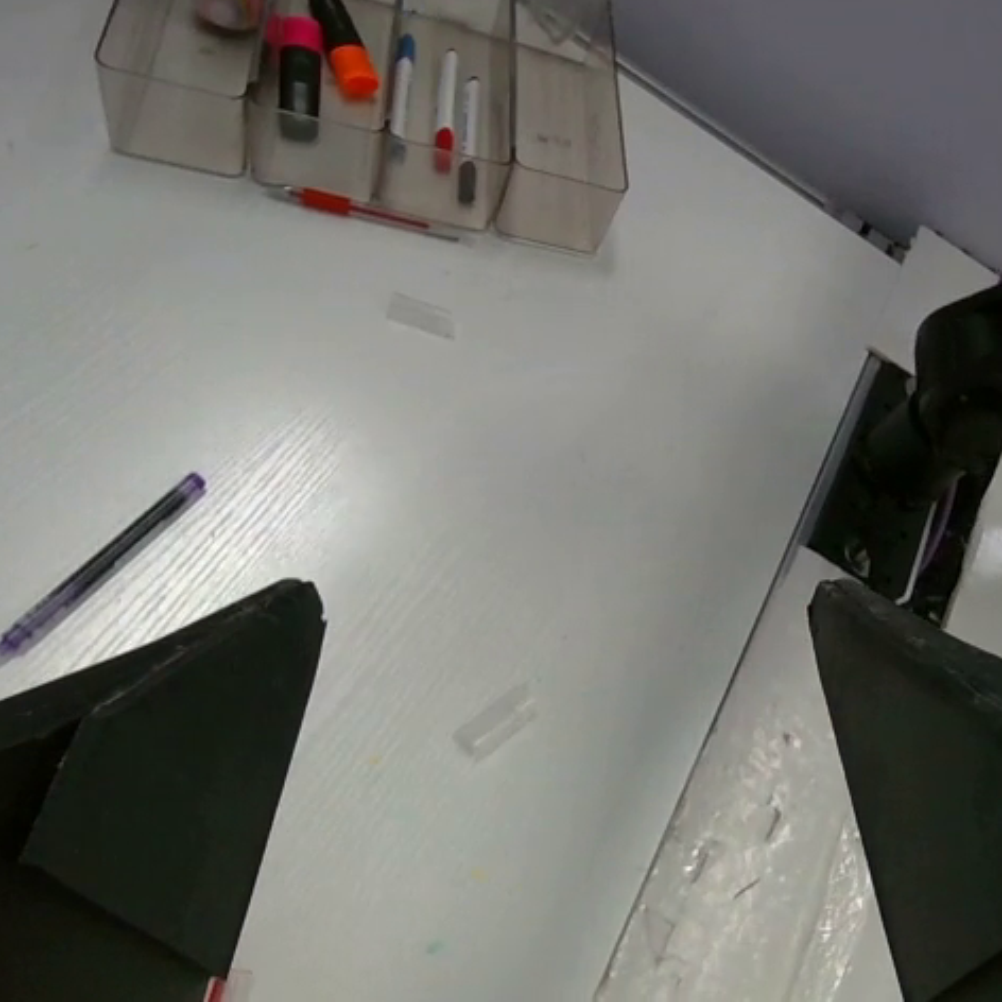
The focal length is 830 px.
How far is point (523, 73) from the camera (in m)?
0.662
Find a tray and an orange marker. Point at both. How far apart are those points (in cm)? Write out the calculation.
Tray: pixel (559, 185), depth ~ 53.6 cm
Orange marker: pixel (347, 68), depth ~ 57.0 cm
Gap across the image ~ 17.7 cm
Depth gap = 57.0 - 53.6 = 3.4 cm
Distance = sqrt(gap across the image**2 + depth gap**2) = sqrt(17.7**2 + 3.4**2) = 18.0 cm
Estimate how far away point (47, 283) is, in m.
0.439
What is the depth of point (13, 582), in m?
0.366
